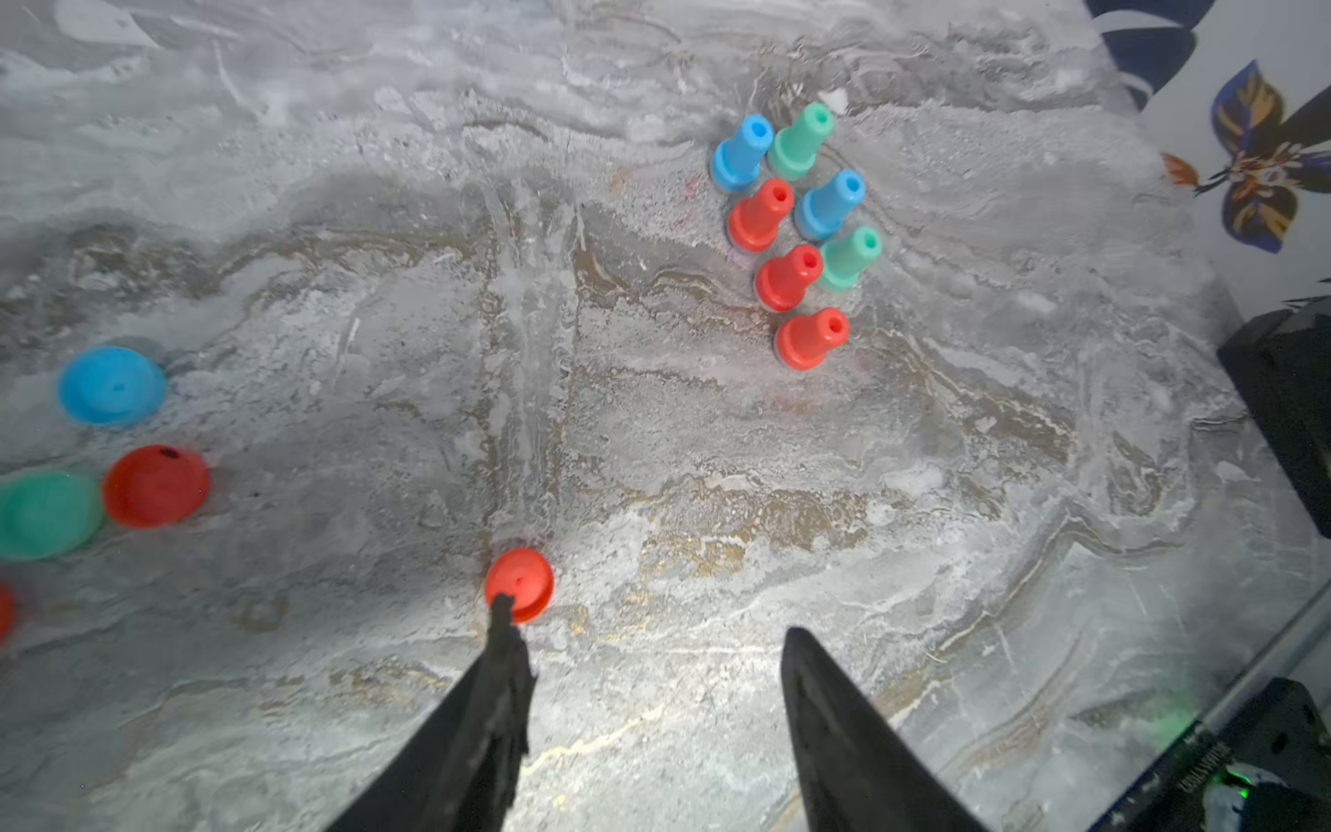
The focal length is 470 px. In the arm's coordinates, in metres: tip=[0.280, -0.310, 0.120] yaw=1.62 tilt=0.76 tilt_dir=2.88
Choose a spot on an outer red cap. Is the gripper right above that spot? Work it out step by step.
Outer red cap: pixel (811, 336)
Going straight down, the gripper lands at: (583, 584)
Error right in the image ~ 0.097 m
Error up in the image ~ 0.101 m
Image right, in the arm's axes = (cos(yaw), sin(yaw)) = (cos(1.62), sin(1.62)) = (-0.049, 0.999)
Image up, in the arm's axes = (-sin(yaw), cos(yaw)) = (-0.999, -0.049)
Move = error right * image right + error up * image up = 0.097 * (-0.049, 0.999) + 0.101 * (-0.999, -0.049) = (-0.106, 0.092) m
Goal = tip + move = (0.280, -0.310) + (-0.106, 0.092) = (0.174, -0.218) m
Distance to move = sqrt((-0.106)**2 + 0.092**2) = 0.140 m
Lined up (within 0.02 m)? 0.140 >= 0.02, so no
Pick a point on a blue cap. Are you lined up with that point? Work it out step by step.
Blue cap: pixel (113, 385)
Going straight down, the gripper lands at: (583, 584)
Error right in the image ~ -0.166 m
Error up in the image ~ 0.066 m
Image right, in the arm's axes = (cos(yaw), sin(yaw)) = (cos(1.62), sin(1.62)) = (-0.049, 0.999)
Image up, in the arm's axes = (-sin(yaw), cos(yaw)) = (-0.999, -0.049)
Move = error right * image right + error up * image up = -0.166 * (-0.049, 0.999) + 0.066 * (-0.999, -0.049) = (-0.058, -0.169) m
Goal = tip + move = (0.280, -0.310) + (-0.058, -0.169) = (0.222, -0.479) m
Distance to move = sqrt((-0.058)**2 + (-0.169)**2) = 0.179 m
Lined up (within 0.02 m)? 0.179 >= 0.02, so no
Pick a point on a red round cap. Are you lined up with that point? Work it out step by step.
Red round cap: pixel (154, 487)
Going straight down, the gripper lands at: (583, 584)
Error right in the image ~ -0.148 m
Error up in the image ~ 0.034 m
Image right, in the arm's axes = (cos(yaw), sin(yaw)) = (cos(1.62), sin(1.62)) = (-0.049, 0.999)
Image up, in the arm's axes = (-sin(yaw), cos(yaw)) = (-0.999, -0.049)
Move = error right * image right + error up * image up = -0.148 * (-0.049, 0.999) + 0.034 * (-0.999, -0.049) = (-0.027, -0.150) m
Goal = tip + move = (0.280, -0.310) + (-0.027, -0.150) = (0.253, -0.460) m
Distance to move = sqrt((-0.027)**2 + (-0.150)**2) = 0.152 m
Lined up (within 0.02 m)? 0.152 >= 0.02, so no
